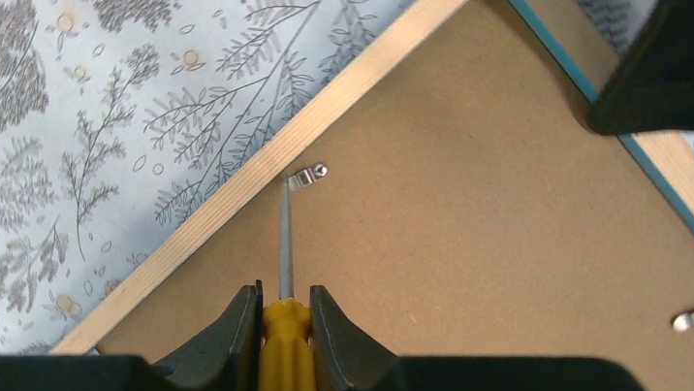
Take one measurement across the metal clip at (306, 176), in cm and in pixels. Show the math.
True span ≈ 2.1 cm
Edge pixels: (290, 185), (326, 167)
Span in pixels = √((326 - 290)² + (185 - 167)²) = 40 px
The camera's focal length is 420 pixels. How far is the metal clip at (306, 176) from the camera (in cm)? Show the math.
Distance from the camera = focal length × true span / span in pixels = 420 × 2.1 / 40 = 22.1 cm
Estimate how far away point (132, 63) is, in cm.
22.2
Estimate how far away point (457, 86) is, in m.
0.195
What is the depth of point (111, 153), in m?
0.236
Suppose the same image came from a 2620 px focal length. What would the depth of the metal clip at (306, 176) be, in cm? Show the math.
Distance from the camera = focal length × true span / span in pixels = 2620 × 2.1 / 40 = 137.6 cm
